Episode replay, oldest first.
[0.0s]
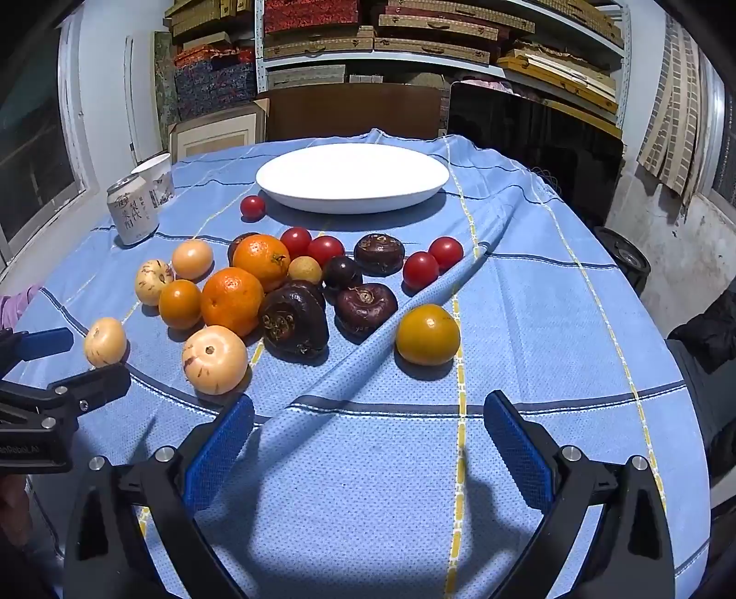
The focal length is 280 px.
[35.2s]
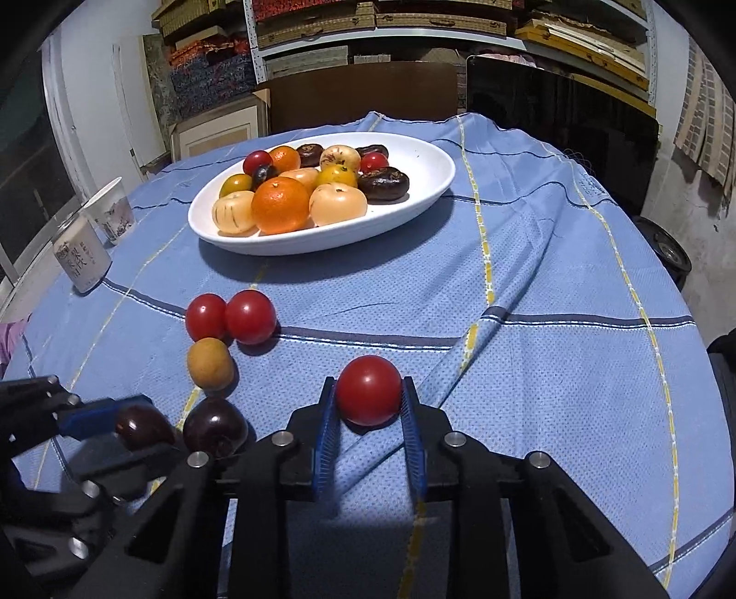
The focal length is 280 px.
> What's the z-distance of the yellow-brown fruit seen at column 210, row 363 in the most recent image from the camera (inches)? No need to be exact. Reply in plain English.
It's about 5 in away.
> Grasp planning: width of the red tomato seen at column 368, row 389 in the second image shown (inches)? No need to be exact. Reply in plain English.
I'd say 1 in.
